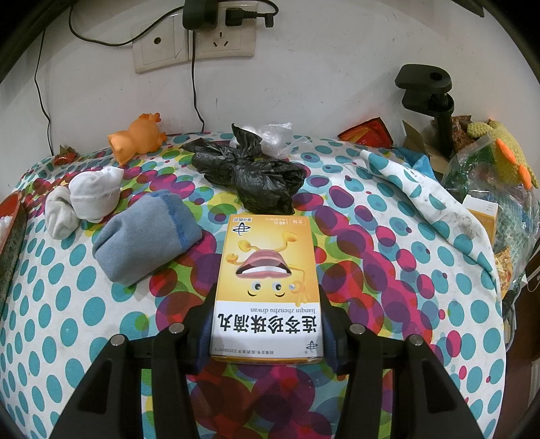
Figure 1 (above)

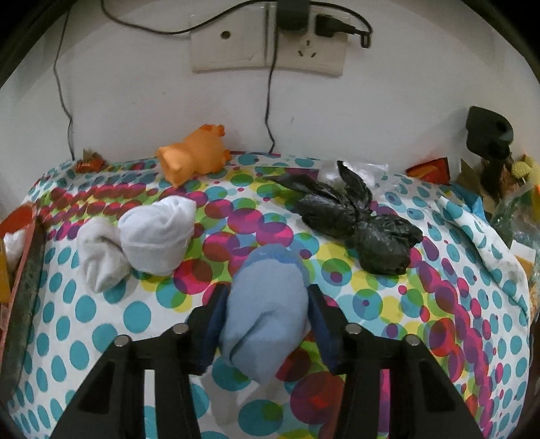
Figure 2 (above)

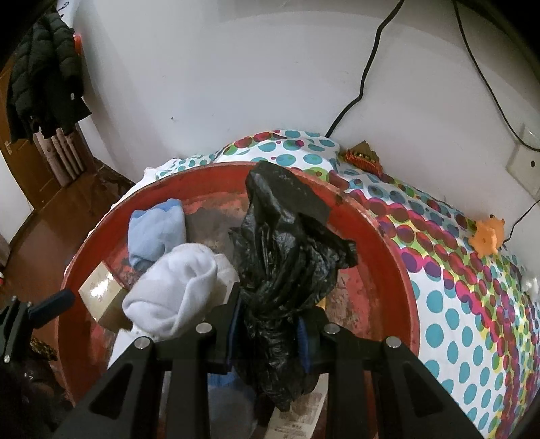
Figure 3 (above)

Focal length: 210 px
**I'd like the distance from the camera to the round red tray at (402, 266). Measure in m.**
The depth is 0.139 m.

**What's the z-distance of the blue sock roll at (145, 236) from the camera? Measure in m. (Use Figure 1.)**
Depth: 0.110 m.

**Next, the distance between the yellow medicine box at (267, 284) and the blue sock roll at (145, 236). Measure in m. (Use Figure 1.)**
I get 0.077 m.

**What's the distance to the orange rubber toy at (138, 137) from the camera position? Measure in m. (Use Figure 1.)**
Depth: 0.209 m.

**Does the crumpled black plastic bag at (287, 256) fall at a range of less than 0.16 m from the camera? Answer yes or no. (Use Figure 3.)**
yes

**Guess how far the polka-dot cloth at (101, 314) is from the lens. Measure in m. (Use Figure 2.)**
0.112 m, roughly.

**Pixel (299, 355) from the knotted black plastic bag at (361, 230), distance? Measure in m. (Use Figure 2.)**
Roughly 0.092 m in a straight line.

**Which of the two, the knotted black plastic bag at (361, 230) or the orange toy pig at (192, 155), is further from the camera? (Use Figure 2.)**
The orange toy pig.

